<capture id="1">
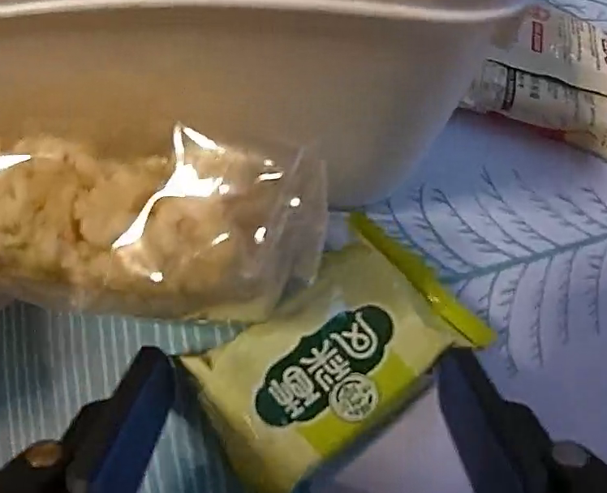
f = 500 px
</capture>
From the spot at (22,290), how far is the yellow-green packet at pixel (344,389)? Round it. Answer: ~7cm
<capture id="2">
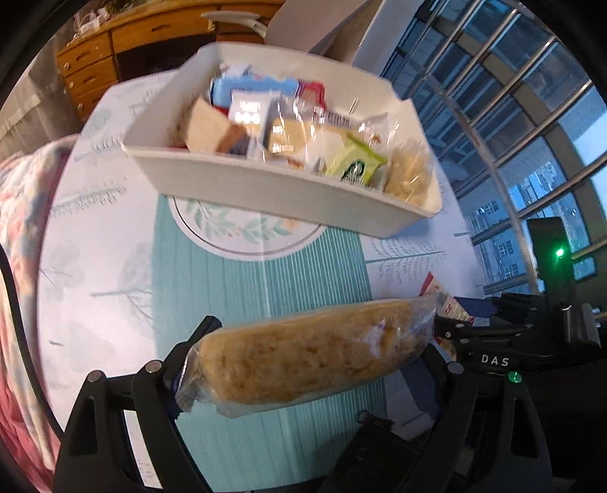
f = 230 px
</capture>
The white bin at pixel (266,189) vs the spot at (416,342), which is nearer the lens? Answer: The spot at (416,342) is the nearer one.
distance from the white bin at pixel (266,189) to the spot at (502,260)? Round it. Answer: Around 50cm.
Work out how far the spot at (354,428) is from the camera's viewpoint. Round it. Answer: The spot at (354,428) sits about 20cm away.
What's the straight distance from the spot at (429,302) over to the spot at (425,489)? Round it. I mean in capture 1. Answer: Looks like 5cm.
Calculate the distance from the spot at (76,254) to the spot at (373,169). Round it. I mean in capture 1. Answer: Approximately 7cm.
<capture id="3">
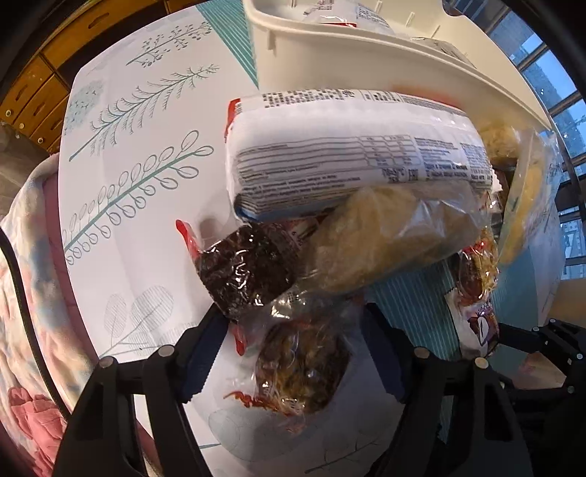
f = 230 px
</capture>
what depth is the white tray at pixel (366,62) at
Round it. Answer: 6cm, roughly.
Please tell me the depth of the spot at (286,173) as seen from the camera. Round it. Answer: It's 8cm away.
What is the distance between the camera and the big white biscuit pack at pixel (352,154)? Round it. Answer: Somewhere near 8cm.
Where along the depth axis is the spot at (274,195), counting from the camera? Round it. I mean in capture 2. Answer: Its depth is about 21cm.
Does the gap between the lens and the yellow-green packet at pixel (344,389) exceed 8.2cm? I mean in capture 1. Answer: yes
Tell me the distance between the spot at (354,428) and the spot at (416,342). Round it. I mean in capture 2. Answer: They're about 19cm apart.
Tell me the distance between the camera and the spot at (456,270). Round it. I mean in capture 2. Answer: Roughly 30cm from the viewpoint.
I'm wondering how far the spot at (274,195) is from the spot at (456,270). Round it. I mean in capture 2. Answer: The distance is about 28cm.
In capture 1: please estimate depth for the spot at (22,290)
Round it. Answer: The spot at (22,290) sits about 9cm away.
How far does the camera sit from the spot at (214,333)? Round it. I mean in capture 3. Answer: Close to 9cm.
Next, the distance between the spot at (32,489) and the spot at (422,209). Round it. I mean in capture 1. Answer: approx 12cm
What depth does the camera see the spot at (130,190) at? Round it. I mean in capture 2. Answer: I'd say 22cm.
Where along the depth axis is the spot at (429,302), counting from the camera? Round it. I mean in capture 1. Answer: About 12cm from the camera.
